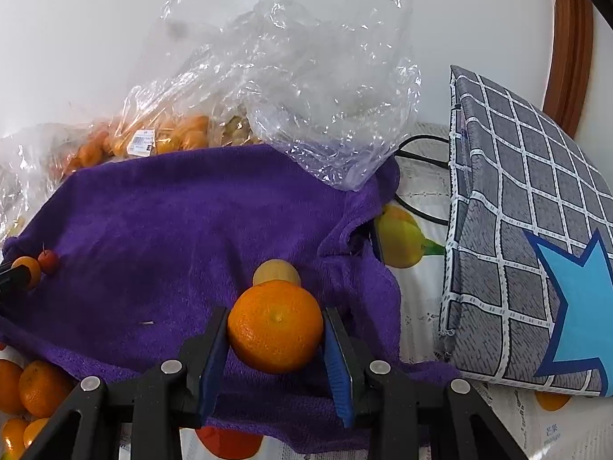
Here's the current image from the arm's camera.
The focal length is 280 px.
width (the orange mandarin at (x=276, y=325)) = 3.8 centimeters
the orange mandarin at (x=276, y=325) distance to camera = 10.1 centimeters
